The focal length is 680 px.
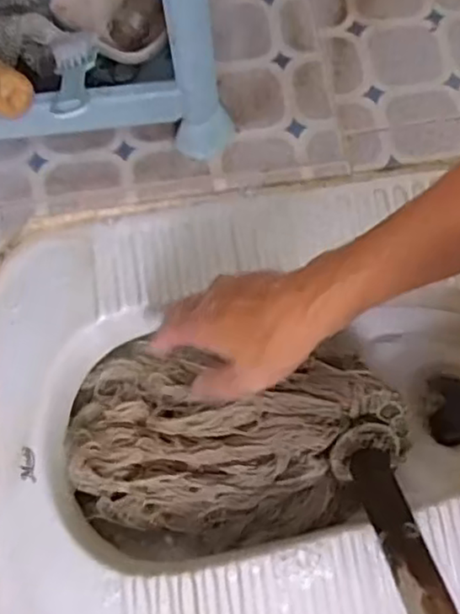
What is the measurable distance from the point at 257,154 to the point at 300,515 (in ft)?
1.028

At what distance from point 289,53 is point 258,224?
17.8 cm

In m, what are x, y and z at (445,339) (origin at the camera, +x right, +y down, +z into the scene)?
(0.208, 0.032, 0.636)

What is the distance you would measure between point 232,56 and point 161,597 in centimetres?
47.8

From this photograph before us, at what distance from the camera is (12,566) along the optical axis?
1.616ft

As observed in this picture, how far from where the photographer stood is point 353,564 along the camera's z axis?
18.58 inches

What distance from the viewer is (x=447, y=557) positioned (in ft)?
1.530

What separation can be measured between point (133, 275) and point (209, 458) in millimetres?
163

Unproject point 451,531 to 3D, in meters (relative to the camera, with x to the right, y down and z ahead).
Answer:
(0.161, 0.163, 0.473)

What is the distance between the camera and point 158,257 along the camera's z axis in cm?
57.6

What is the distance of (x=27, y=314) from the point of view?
0.568 metres

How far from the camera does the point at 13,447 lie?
532mm

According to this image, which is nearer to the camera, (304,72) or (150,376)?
(150,376)

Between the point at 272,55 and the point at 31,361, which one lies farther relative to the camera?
the point at 272,55

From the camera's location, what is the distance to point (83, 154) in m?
0.616

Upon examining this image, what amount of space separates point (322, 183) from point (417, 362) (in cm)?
20.3

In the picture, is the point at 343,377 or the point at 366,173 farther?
the point at 366,173

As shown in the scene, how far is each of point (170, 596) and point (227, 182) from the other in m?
0.338

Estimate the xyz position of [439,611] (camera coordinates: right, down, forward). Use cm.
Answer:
(12.2, 17.7, 37.7)

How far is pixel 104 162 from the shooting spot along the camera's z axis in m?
0.611

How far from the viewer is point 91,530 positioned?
521 millimetres

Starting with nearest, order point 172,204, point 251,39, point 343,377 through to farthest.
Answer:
point 343,377, point 172,204, point 251,39

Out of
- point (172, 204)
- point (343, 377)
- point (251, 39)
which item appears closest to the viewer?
point (343, 377)
